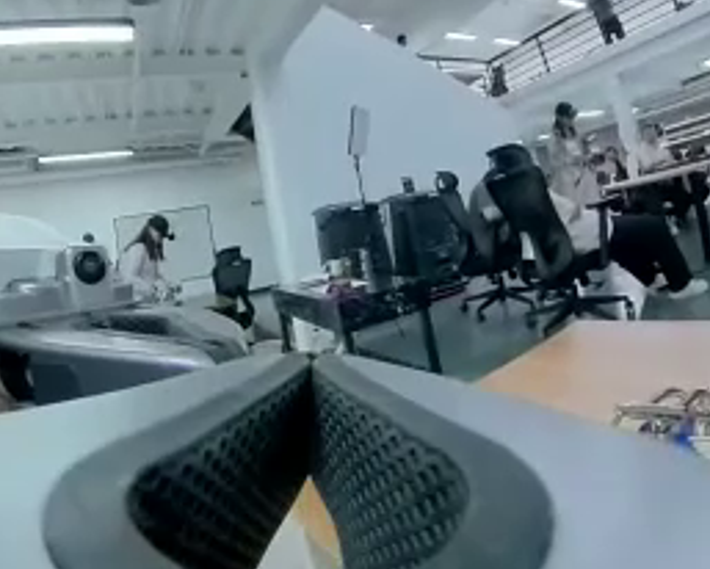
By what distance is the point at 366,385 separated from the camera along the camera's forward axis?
0.327ft

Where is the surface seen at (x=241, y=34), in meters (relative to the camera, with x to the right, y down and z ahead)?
(-0.927, -2.006, 2.897)

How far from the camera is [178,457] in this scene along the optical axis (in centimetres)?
7.0

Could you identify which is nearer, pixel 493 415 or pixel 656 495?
pixel 656 495

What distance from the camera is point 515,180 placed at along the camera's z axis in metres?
2.250

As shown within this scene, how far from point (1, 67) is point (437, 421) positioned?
3.971 metres

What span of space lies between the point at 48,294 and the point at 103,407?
114mm

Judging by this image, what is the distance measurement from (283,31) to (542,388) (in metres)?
2.864

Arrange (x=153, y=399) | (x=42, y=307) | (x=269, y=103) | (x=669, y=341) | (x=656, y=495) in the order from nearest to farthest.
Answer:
1. (x=656, y=495)
2. (x=153, y=399)
3. (x=42, y=307)
4. (x=669, y=341)
5. (x=269, y=103)

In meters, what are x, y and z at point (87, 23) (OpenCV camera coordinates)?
(-1.555, -1.415, 1.784)

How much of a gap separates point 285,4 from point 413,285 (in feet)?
6.671

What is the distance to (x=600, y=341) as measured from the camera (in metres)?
1.059

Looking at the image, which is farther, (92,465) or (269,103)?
(269,103)

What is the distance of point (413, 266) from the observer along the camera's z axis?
13.084ft

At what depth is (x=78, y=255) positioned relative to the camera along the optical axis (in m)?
0.179

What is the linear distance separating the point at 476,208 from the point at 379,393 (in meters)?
3.100

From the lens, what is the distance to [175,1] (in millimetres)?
2208

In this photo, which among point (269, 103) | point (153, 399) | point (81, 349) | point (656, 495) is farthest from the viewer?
point (269, 103)

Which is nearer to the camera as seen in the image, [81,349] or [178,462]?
[178,462]

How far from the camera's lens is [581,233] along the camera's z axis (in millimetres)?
2278

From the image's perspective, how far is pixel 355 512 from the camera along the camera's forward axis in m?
0.100

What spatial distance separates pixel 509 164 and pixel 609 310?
1156 millimetres

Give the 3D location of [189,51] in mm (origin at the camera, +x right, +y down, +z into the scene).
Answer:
(-1427, -1936, 2994)
